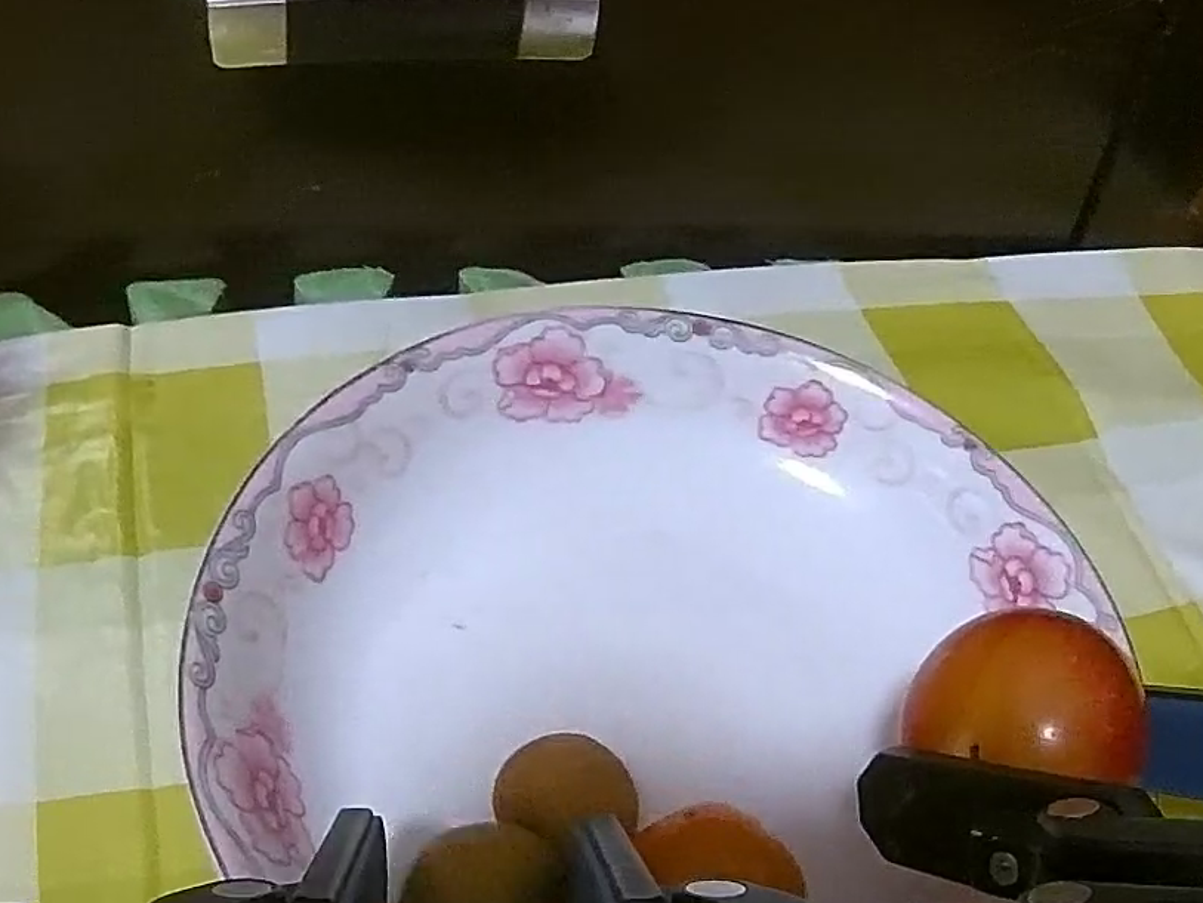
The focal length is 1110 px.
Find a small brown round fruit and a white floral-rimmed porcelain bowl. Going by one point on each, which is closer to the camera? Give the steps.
Small brown round fruit: at (558, 783), depth: about 17.7 cm
White floral-rimmed porcelain bowl: at (697, 542), depth: about 23.7 cm
Depths: 17.7 < 23.7
Answer: small brown round fruit
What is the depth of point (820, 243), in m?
0.312
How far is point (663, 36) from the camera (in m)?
0.255
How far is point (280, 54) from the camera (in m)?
0.228
